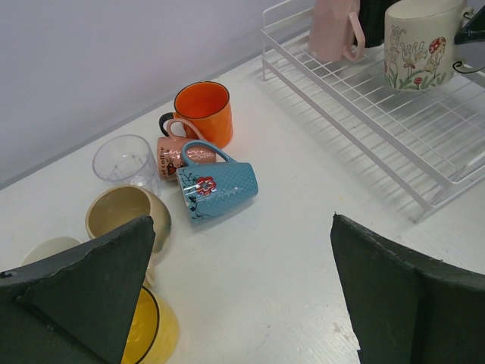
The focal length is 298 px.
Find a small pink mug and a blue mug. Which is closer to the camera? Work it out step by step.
Small pink mug: pixel (176, 151), depth: about 44.3 cm
Blue mug: pixel (219, 190), depth: about 39.5 cm
Comparison: 39.5 < 44.3
Closer to the camera: blue mug
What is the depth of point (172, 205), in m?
0.469
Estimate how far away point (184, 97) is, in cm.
49.0
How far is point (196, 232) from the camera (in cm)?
44.0
